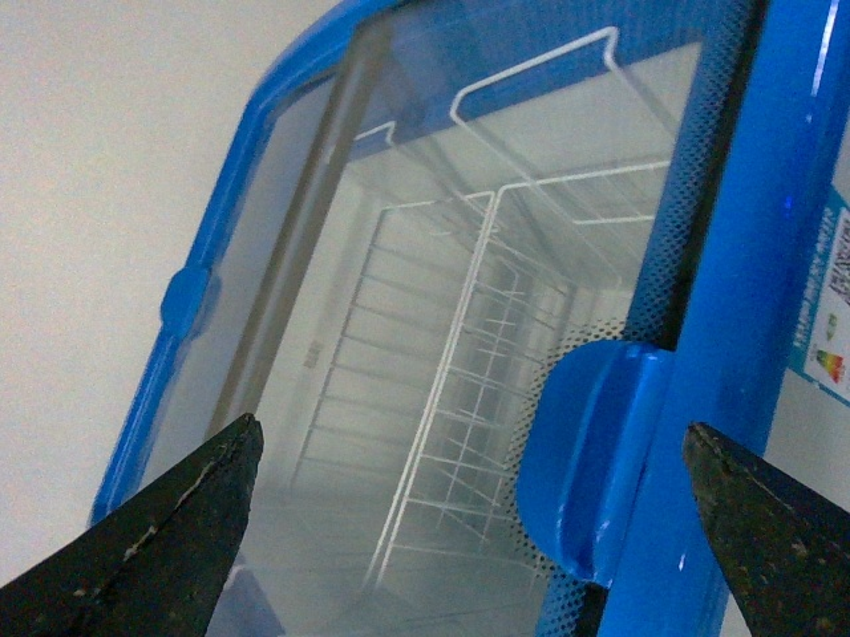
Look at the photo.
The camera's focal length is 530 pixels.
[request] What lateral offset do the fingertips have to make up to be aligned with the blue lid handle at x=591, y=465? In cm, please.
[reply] 4.2 centimetres right to line up with the blue lid handle at x=591, y=465.
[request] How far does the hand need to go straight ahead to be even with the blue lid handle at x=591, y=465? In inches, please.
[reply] Approximately 1.6 inches.
